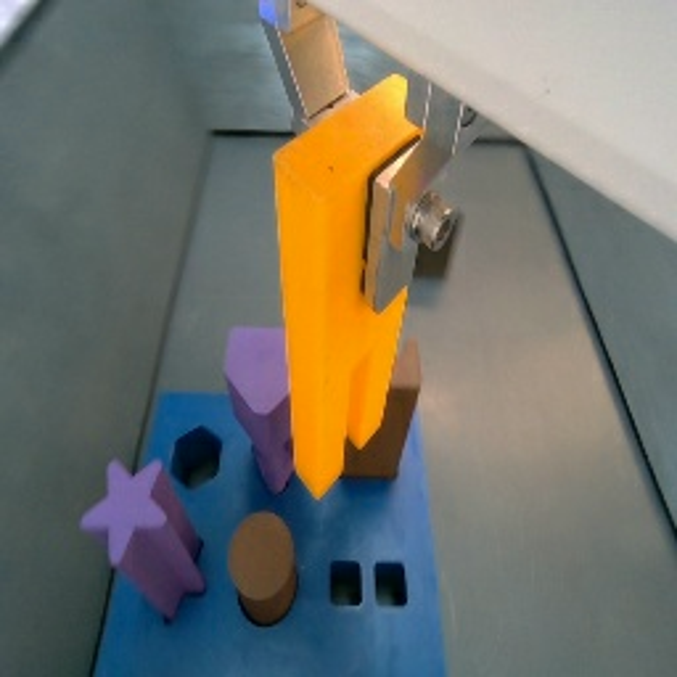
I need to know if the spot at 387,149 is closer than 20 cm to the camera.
Yes
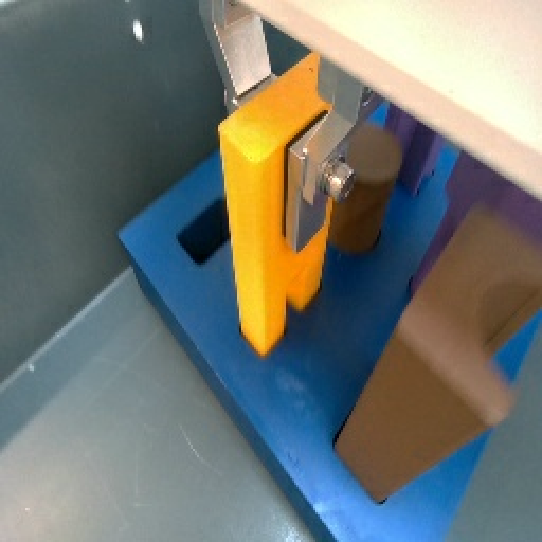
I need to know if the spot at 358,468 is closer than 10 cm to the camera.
No
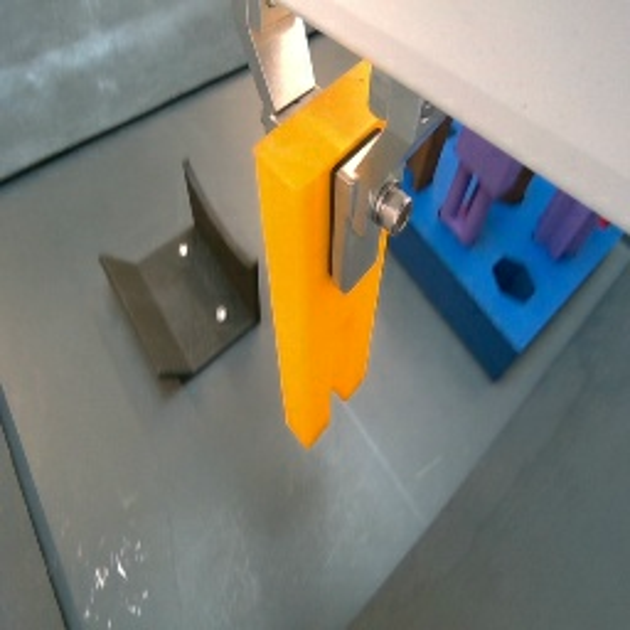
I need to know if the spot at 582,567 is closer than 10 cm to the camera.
No
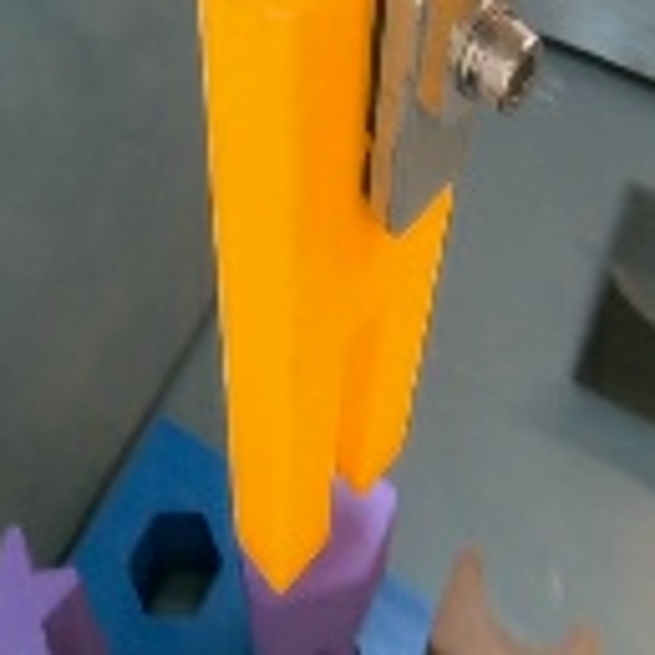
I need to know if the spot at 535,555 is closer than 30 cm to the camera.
No
